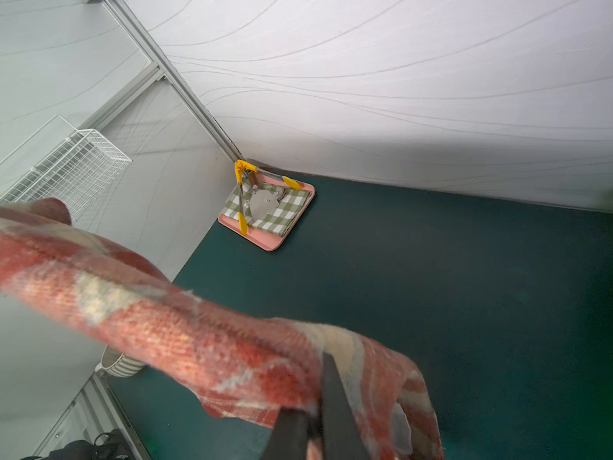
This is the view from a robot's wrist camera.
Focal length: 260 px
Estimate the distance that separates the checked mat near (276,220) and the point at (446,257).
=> roughly 43.6 centimetres
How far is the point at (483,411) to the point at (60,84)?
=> roughly 99.1 centimetres
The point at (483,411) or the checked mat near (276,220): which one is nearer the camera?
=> the point at (483,411)
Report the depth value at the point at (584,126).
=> roughly 37.0 centimetres
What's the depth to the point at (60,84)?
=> roughly 56.7 centimetres
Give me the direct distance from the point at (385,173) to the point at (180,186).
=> roughly 62.2 centimetres
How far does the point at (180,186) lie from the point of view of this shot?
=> roughly 81.2 centimetres
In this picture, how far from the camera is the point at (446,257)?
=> roughly 51.1 centimetres
